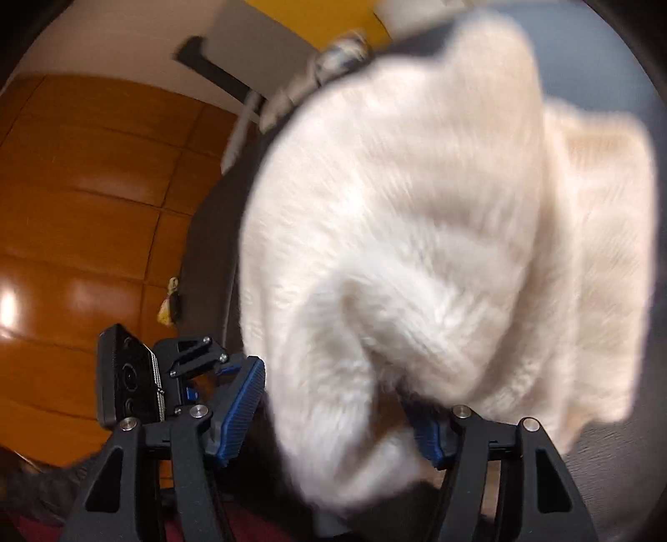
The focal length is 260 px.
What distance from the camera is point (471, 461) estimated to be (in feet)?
0.183

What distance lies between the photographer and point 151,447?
6.1 centimetres

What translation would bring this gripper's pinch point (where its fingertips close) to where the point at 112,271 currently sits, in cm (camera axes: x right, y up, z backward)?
(-105.0, 12.4, -79.4)

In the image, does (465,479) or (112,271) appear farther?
(112,271)

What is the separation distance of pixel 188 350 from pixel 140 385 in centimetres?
6.5

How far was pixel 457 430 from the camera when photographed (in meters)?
0.074

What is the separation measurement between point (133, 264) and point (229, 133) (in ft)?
3.151

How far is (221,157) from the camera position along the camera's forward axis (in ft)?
4.196

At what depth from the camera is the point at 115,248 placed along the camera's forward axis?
3.044 feet

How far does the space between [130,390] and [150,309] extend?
1169 mm

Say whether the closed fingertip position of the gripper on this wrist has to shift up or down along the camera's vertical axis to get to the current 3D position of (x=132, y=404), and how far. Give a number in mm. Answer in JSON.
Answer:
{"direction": "down", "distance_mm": 53}

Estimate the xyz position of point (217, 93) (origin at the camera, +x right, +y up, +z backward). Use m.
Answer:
(-0.647, 1.149, -1.072)

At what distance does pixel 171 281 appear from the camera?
3.583 ft

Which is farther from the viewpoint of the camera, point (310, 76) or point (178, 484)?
point (310, 76)

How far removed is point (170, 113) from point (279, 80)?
825 mm

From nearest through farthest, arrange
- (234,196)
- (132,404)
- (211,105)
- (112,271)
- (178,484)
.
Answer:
1. (178,484)
2. (132,404)
3. (234,196)
4. (112,271)
5. (211,105)

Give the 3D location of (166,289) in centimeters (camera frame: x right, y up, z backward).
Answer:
(-81.7, 0.0, -111.6)

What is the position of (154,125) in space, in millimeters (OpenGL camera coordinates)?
(-981, 932, -979)

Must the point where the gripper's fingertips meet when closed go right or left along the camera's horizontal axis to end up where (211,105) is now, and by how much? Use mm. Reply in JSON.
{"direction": "left", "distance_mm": 735}

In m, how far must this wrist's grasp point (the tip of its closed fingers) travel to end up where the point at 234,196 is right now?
0.584

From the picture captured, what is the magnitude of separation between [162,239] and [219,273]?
0.823 metres

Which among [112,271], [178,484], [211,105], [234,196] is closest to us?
[178,484]

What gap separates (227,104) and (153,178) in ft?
2.105

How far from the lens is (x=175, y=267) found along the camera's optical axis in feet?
3.761

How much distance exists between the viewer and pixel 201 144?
3.898 ft

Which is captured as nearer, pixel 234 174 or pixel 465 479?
pixel 465 479

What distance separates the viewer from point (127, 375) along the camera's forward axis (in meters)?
0.152
